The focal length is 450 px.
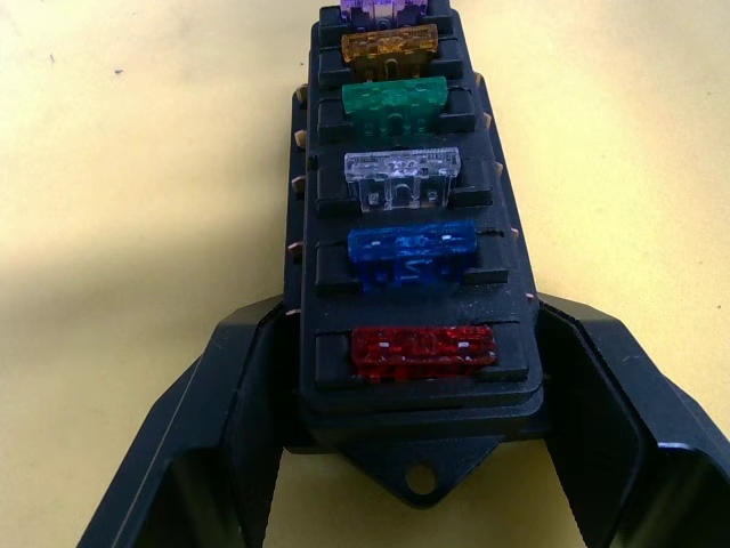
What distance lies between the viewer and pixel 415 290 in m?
0.077

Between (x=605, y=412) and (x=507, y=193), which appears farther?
(x=507, y=193)

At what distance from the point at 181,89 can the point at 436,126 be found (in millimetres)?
94

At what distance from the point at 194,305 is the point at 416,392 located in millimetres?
63

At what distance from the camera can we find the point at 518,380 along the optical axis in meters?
0.068

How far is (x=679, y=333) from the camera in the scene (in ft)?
0.312

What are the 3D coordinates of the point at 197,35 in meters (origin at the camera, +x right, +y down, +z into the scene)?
(-0.059, -0.084, 0.158)

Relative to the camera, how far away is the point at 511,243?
8.1 centimetres

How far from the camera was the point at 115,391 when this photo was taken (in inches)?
3.86

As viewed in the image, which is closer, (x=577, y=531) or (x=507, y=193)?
(x=577, y=531)

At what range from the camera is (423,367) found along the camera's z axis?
0.221 ft

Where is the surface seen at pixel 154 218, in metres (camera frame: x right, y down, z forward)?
(-0.057, -0.015, 0.121)

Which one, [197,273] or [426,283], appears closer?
[426,283]

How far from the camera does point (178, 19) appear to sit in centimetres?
16.4

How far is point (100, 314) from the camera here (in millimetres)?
108

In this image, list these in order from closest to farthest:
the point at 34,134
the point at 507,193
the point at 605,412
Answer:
1. the point at 605,412
2. the point at 507,193
3. the point at 34,134

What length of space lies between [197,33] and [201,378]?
14.3cm

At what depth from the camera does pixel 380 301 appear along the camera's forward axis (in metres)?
0.076

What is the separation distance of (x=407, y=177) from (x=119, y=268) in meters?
0.080

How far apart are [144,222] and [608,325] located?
112 mm

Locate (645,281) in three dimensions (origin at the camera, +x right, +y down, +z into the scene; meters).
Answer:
(0.064, 0.002, 0.102)

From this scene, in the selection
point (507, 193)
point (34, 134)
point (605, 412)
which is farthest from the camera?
point (34, 134)

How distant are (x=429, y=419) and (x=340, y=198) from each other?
43mm
